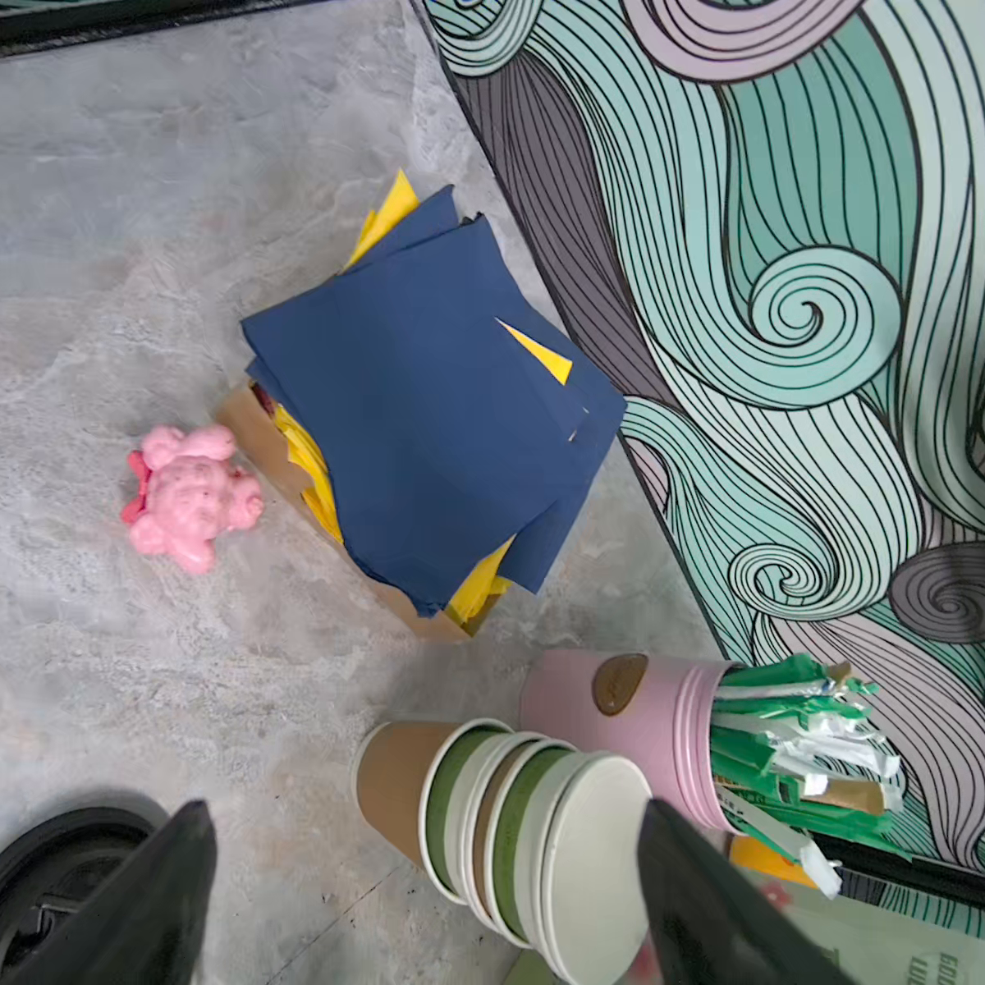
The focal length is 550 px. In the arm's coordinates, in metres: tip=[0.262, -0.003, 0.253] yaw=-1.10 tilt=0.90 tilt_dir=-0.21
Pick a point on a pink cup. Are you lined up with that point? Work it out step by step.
Pink cup: at (655, 730)
Where the gripper would land, going straight down: (119, 690)
Error right in the picture: about 0.303 m
Error up in the picture: about -0.037 m
Picture right, in the arm's axes = (cos(yaw), sin(yaw)) = (cos(-1.10), sin(-1.10)) = (0.454, -0.891)
Picture up, in the arm's axes = (-sin(yaw), cos(yaw)) = (0.891, 0.454)
Move = error right * picture right + error up * picture up = 0.303 * (0.454, -0.891) + (-0.037) * (0.891, 0.454) = (0.105, -0.287) m
New position = tip + move = (0.262, -0.003) + (0.105, -0.287) = (0.367, -0.290) m
Distance to move = sqrt(0.105^2 + (-0.287)^2) = 0.306 m
Lined up (within 0.02 m)? 0.306 >= 0.02, so no
